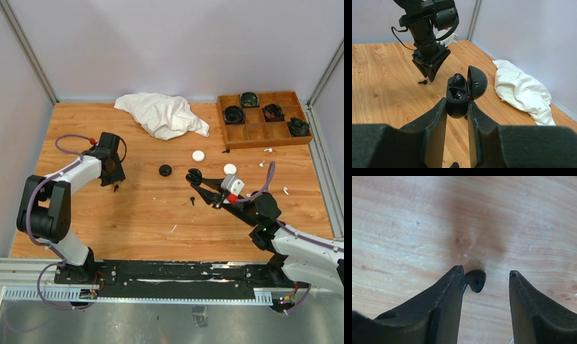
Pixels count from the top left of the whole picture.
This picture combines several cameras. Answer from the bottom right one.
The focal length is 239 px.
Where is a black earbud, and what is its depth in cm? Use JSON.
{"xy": [476, 281], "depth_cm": 16.9}
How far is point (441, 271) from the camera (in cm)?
16.8
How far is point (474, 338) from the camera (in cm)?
19.6
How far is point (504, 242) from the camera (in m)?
0.16
